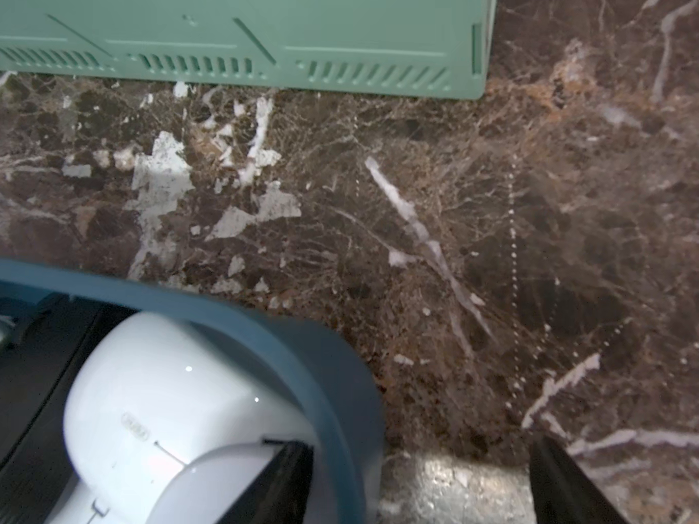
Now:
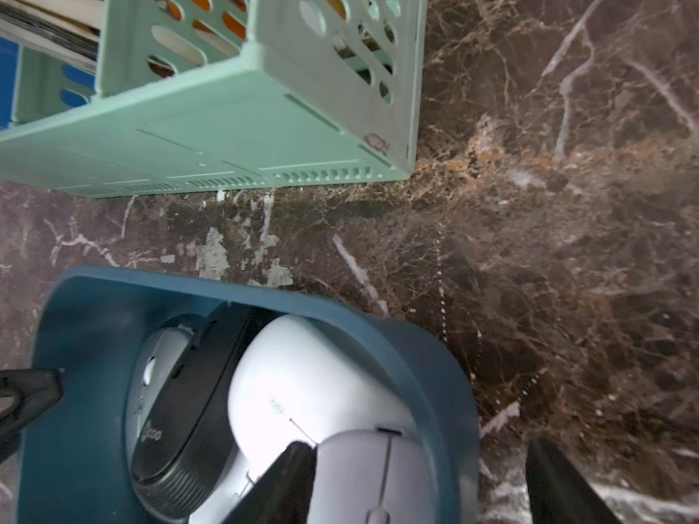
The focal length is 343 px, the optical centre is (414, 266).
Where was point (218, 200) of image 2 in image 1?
[177, 95]
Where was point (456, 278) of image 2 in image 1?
[531, 219]
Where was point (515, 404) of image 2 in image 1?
[595, 357]
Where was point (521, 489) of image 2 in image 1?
[597, 444]
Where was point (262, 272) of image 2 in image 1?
[252, 198]
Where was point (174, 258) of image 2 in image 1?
[91, 170]
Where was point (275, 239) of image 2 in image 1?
[274, 157]
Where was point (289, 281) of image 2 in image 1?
[295, 211]
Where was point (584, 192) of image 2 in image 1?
[680, 137]
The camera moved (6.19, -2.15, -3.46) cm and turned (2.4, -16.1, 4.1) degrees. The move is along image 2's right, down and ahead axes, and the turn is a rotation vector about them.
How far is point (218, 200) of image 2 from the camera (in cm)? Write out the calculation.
Match in image 1: (177, 95)
Lens distortion: small, but non-square pixels can throw off triangulation
Estimated depth: about 22.9 cm
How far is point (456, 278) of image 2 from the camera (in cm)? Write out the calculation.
Match in image 1: (531, 219)
Lens distortion: small
Without the rotation = (531, 219) rotated by (-2.4, 16.1, -4.1) degrees = (648, 214)
Parallax in x = 648 - 456 = 192 px
Pixels from centre = 648 - 414 = 234 px
Depth = (focal length * move right - pixels from centre * move ahead) / parallax = (343 * 6.19 - 234 * (-3.46)) / 192 = (2123.17 - (-809.64)) / 192 = 2932.81 / 192 = 15.3 cm
